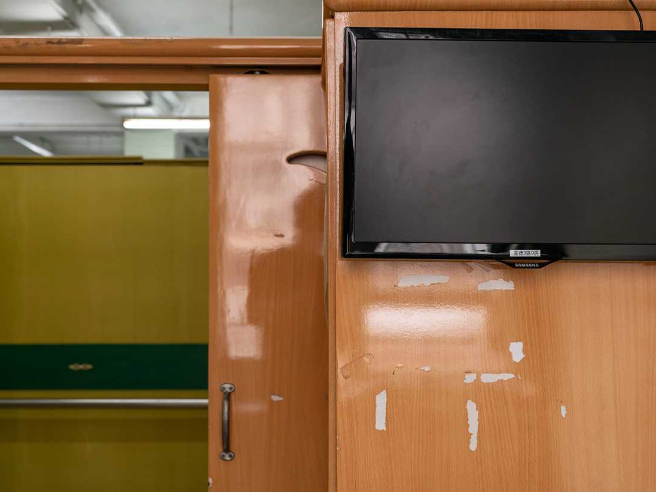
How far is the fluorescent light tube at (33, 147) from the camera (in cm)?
476.6
